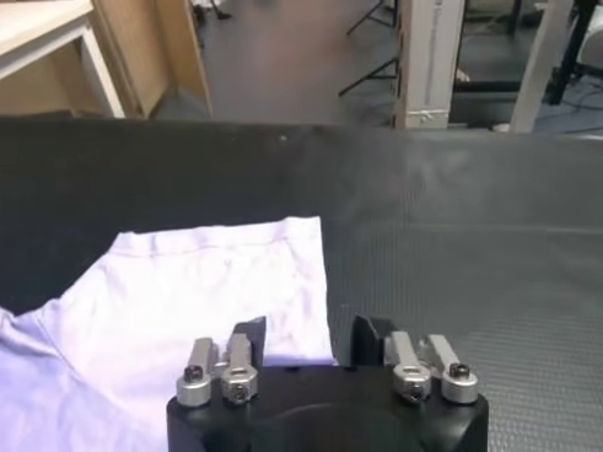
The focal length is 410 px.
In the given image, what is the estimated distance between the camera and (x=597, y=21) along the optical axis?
203.6 centimetres

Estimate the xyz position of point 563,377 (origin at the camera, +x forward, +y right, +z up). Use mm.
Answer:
(201, 130, -75)

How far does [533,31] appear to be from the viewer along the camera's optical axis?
265.9 centimetres

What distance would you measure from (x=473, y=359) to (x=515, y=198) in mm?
144

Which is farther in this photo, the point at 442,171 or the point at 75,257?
the point at 442,171

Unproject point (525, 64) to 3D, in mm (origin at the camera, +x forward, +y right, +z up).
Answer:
(2320, 1272, 919)

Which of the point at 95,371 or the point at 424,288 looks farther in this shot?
the point at 424,288

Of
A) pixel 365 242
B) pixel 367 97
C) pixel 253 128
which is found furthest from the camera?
pixel 367 97

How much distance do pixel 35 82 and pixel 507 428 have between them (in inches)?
99.25

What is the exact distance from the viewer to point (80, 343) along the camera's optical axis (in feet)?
0.770

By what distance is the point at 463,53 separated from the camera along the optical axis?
2.514 metres

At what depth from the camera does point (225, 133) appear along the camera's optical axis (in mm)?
406

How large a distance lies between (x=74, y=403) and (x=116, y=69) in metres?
1.954

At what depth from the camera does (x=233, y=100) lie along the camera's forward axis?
8.108 ft

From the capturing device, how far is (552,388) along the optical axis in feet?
0.646

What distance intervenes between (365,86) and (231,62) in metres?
1.102

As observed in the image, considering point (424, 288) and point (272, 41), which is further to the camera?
point (272, 41)

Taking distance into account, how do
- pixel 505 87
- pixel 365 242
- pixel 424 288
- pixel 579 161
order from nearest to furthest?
pixel 424 288 < pixel 365 242 < pixel 579 161 < pixel 505 87

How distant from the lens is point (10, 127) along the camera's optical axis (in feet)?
1.516

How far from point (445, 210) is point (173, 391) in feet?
0.711

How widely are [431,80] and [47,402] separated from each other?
3.484 feet

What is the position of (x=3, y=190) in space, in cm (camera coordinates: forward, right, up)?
(36.6, -27.7, 3.3)

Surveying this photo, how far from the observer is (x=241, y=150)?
0.380m
